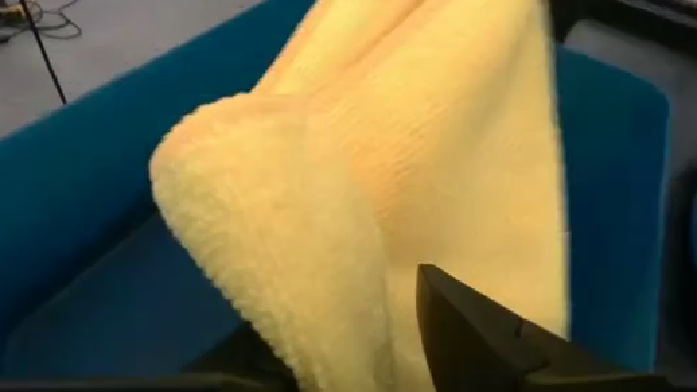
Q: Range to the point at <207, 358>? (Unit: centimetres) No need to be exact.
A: about 6 centimetres
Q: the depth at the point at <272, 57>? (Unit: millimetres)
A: about 229 millimetres
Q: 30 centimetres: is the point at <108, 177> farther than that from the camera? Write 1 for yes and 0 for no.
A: 0
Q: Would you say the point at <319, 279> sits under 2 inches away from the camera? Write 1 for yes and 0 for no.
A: 0
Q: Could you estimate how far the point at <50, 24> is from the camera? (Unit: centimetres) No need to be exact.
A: about 192 centimetres
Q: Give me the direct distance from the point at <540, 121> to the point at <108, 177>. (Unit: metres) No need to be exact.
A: about 0.15 metres
